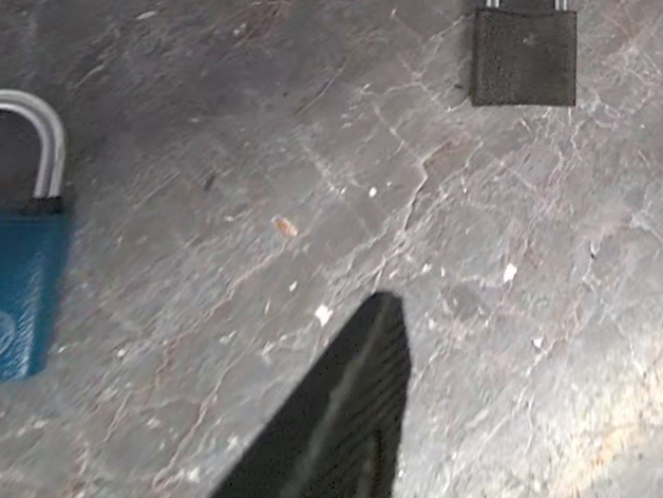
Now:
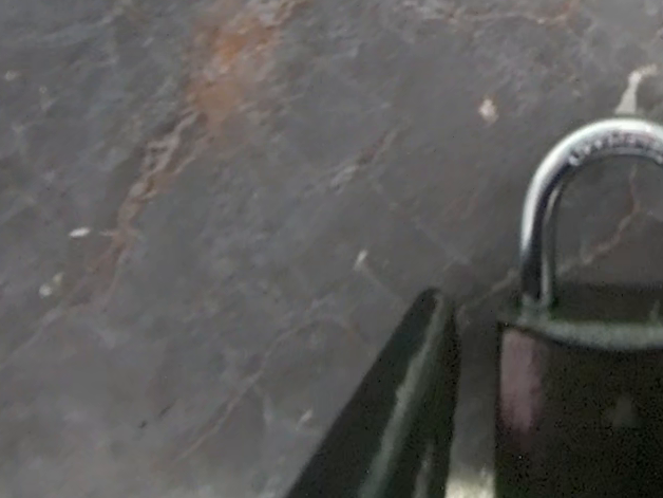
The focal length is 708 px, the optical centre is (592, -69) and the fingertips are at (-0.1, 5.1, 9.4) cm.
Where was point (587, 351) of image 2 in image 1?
[517, 15]
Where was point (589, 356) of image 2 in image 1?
[517, 17]
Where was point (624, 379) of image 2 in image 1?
[531, 26]
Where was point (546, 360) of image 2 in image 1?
[500, 20]
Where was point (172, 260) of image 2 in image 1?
[303, 15]
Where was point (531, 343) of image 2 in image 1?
[493, 14]
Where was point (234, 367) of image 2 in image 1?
[332, 64]
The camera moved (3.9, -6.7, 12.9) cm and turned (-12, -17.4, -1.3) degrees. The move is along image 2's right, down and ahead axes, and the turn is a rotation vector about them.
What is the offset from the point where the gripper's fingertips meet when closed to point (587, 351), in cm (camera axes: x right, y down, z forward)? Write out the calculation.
In image 1: (517, 15)
Lens distortion: small
Without the rotation = (517, 15) rotated by (12, 17.4, 1.3) degrees = (735, -134)
Disparity in y = -134 - 351 = -485 px
Pixels from centre = -134 - (-69) = -65 px
Depth = (focal length * move down - pixels from centre * move ahead) / disparity = (708 * (-6.7) - (-65) * 12.9) / (-485) = (-4743.6 - (-838.5)) / (-485) = -3905.1 / (-485) = 8.1 cm
Right of the camera ≈ -0.1 cm
Down from the camera ≈ 4.5 cm
From the fingertips = (right, down, depth) - fingertips = (-0.1, 4.5, 8.1) - (-0.1, 5.1, 9.4) = (0.0, -0.6, -1.3) cm
If I closed now, would that point be between the fingertips? maybe
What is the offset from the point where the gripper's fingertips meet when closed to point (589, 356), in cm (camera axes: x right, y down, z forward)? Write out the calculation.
In image 1: (517, 17)
Lens distortion: small
Without the rotation = (517, 17) rotated by (12, 17.4, 1.3) degrees = (735, -132)
Disparity in y = -132 - 356 = -488 px
Pixels from centre = -132 - (-69) = -63 px
Depth = (focal length * move down - pixels from centre * move ahead) / disparity = (708 * (-6.7) - (-63) * 12.9) / (-488) = (-4743.6 - (-812.7)) / (-488) = -3930.9 / (-488) = 8.1 cm
Right of the camera ≈ 0.0 cm
Down from the camera ≈ 4.5 cm
From the fingertips = (right, down, depth) - fingertips = (0.0, 4.5, 8.1) - (-0.1, 5.1, 9.4) = (0.1, -0.6, -1.3) cm
If I closed now, would that point be between the fingertips? maybe
